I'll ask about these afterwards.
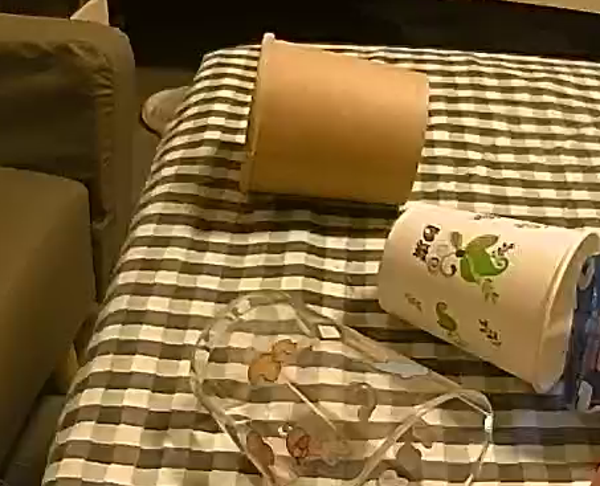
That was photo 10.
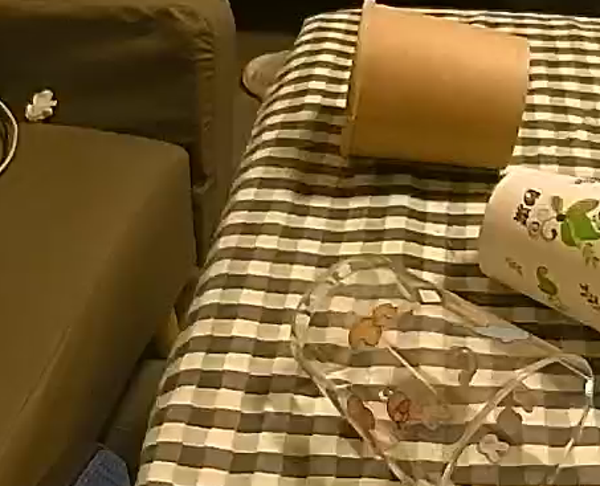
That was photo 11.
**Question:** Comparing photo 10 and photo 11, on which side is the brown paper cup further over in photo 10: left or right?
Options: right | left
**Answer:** left

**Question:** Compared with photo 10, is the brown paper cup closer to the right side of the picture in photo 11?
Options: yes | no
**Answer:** yes

